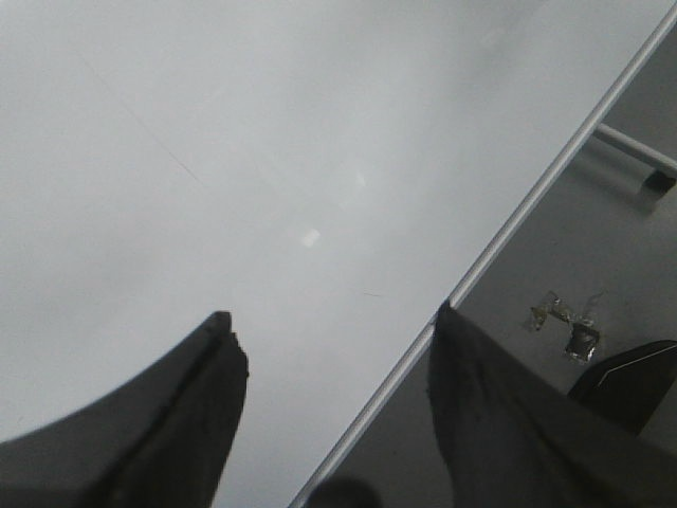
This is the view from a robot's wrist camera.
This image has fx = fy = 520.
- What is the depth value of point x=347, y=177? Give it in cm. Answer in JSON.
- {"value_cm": 35.0}
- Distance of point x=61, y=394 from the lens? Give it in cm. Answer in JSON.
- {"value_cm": 28.4}
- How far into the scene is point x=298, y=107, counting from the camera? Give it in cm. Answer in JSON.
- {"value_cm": 31.5}
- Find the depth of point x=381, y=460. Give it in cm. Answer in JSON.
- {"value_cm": 107.3}
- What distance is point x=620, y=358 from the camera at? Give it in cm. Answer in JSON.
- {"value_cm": 101.5}
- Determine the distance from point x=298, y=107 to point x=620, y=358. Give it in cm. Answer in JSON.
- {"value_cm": 95.8}
